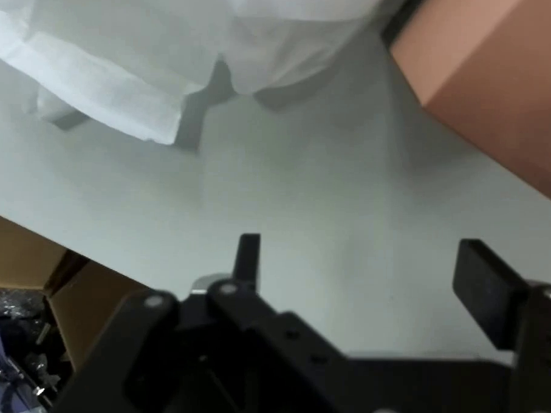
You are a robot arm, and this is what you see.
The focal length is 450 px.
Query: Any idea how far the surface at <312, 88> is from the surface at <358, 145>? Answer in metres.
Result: About 0.049m
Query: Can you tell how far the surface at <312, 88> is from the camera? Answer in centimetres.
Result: About 27.7cm
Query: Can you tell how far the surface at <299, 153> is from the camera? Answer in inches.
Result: About 11.9in
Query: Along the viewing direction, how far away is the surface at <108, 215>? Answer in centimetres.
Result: About 33.9cm
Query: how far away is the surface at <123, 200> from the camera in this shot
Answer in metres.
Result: About 0.331m
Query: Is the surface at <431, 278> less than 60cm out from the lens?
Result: Yes
